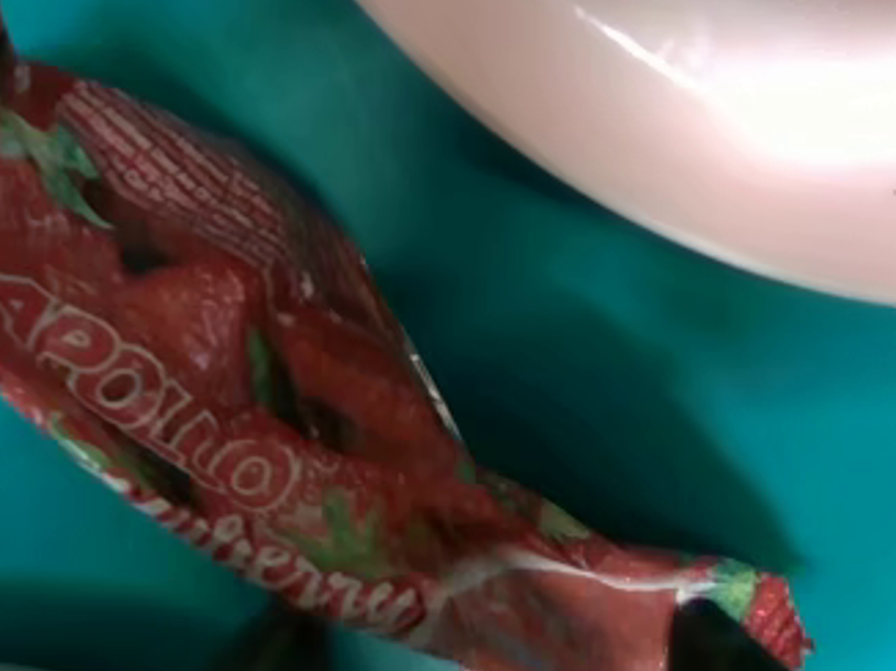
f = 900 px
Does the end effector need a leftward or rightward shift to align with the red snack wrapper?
left
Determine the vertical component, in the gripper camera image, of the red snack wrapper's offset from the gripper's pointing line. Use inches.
up by 1.8 in
